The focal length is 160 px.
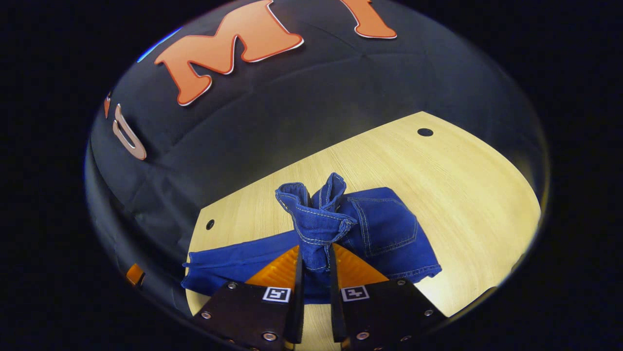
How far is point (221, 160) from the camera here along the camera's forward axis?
0.412 meters

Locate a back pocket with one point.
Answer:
(389, 229)

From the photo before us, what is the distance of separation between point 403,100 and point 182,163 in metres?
0.770

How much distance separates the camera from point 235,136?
0.371m

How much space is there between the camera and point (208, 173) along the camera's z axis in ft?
1.424

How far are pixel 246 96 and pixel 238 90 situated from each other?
0.026 metres

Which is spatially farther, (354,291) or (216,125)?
(216,125)

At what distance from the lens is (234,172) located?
1.508 feet

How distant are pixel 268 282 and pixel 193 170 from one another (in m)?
0.507

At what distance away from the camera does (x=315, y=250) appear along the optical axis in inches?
4.66

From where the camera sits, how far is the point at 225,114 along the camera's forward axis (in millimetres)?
312

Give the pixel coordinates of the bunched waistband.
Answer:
(316,219)

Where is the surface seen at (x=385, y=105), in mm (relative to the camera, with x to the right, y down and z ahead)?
(233, -269, 406)

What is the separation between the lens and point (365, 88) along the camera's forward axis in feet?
1.164

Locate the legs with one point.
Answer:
[229, 265]

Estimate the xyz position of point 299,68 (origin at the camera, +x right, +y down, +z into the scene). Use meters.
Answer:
(-0.031, -0.295, 0.277)

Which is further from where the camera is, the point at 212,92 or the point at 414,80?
the point at 414,80

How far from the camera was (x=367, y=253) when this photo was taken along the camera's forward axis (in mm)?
150

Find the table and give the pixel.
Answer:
(463,185)

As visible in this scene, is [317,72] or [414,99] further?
[414,99]

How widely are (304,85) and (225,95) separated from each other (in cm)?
19.5
